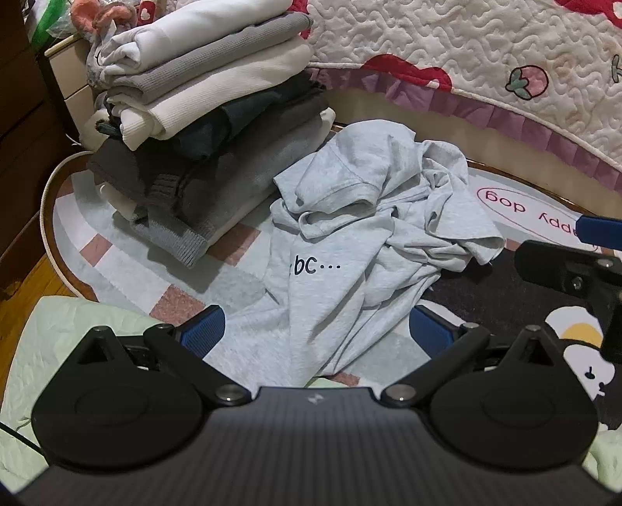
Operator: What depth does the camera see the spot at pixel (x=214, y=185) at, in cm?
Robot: 31.2 cm.
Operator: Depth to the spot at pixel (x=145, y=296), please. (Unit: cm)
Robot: 34.9 cm.
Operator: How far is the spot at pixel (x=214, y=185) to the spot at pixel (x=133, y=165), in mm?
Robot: 131 mm.
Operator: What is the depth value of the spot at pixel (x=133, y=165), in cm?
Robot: 32.0 cm.
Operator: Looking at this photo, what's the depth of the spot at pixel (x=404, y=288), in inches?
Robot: 12.3 in.
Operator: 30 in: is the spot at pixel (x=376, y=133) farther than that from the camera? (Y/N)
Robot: N.
